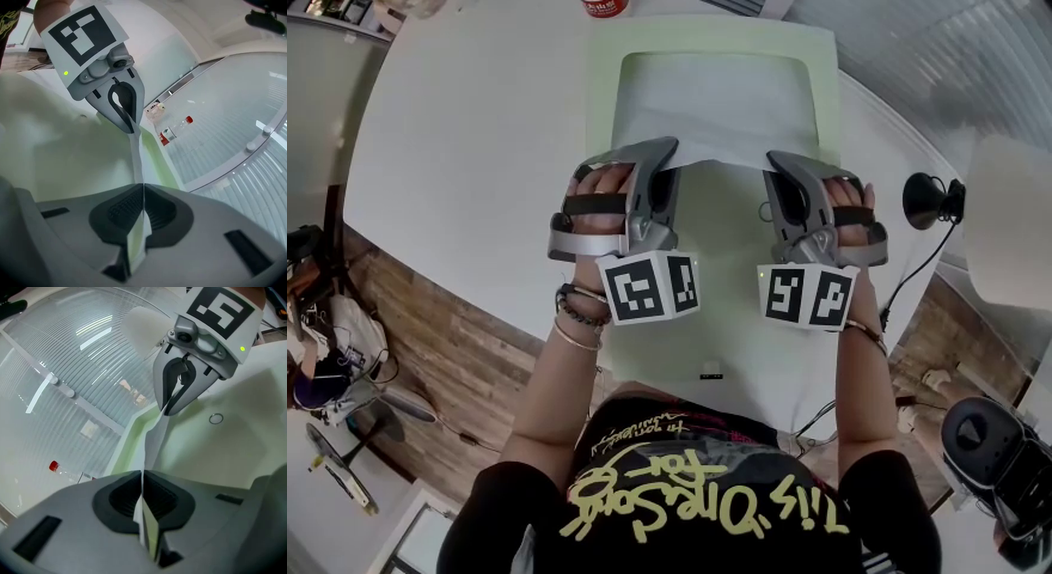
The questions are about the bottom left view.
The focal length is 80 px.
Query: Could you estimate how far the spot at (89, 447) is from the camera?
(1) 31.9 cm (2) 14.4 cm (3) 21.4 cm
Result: 1
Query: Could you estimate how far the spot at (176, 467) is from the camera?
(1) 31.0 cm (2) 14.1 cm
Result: 2
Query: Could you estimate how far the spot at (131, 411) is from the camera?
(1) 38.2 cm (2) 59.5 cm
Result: 1
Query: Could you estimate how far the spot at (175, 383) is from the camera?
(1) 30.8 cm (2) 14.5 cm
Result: 2
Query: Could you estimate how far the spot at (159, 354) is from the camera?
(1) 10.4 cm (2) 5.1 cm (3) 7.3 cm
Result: 1
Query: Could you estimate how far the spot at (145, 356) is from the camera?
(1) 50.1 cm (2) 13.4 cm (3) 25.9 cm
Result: 3
